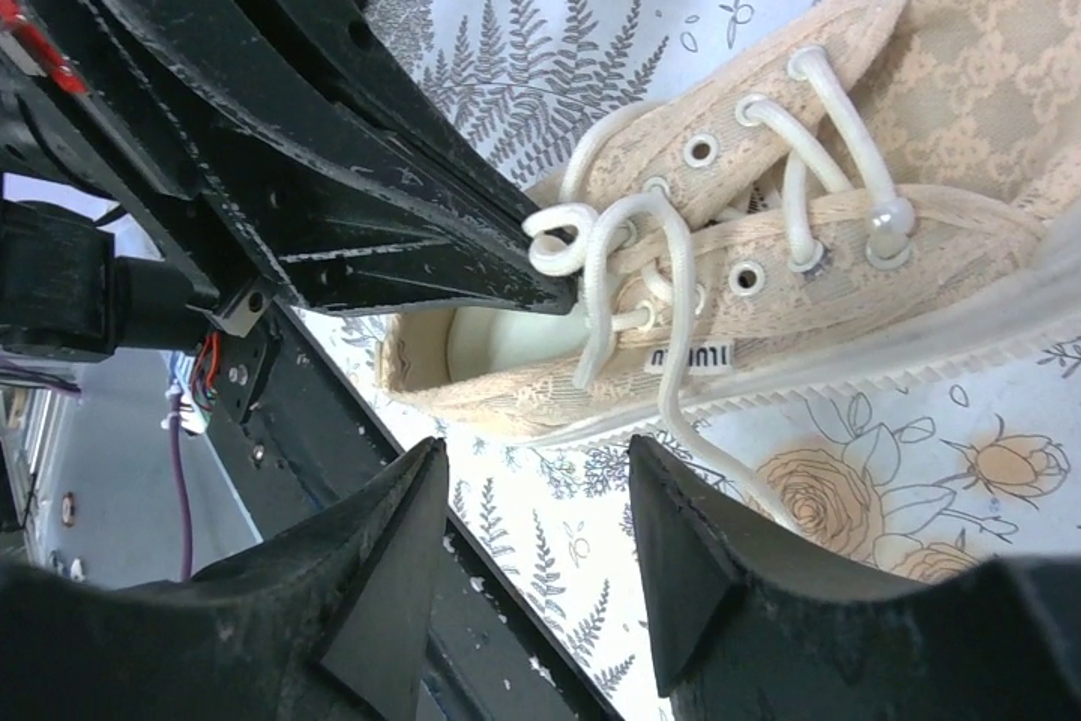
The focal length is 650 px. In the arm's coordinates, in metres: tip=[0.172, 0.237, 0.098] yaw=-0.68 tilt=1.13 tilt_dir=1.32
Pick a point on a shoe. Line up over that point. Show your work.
Shoe: at (973, 241)
Spot straight below the gripper: (724, 439)
Gap right in the image ≈ 0.080 m
Gap up in the image ≈ 0.043 m
Image right, in the arm's axes = (cos(yaw), sin(yaw)) = (cos(-0.68), sin(-0.68)) = (0.778, -0.629)
Image up, in the arm's axes = (-sin(yaw), cos(yaw)) = (0.629, 0.778)
Move = gap right × image right + gap up × image up = 0.080 × (0.778, -0.629) + 0.043 × (0.629, 0.778) = (0.089, -0.017) m
New position = tip + move = (0.172, 0.237) + (0.089, -0.017) = (0.261, 0.220) m
Length of the move = √(0.089² + (-0.017)²) = 0.091 m
Lined up already (within 0.02 m)? 0.091 ≥ 0.02, so no
